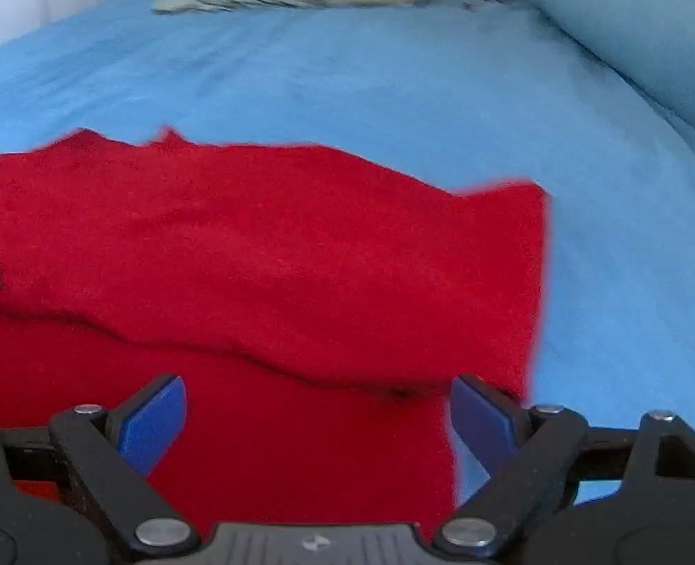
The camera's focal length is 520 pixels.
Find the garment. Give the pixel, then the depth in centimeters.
202,246, 25 cm
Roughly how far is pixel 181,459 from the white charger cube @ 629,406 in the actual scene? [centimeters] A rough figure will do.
no white charger cube in view
